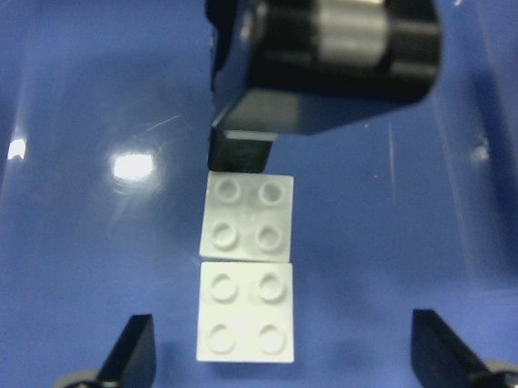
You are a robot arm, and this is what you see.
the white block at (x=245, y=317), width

31 millimetres

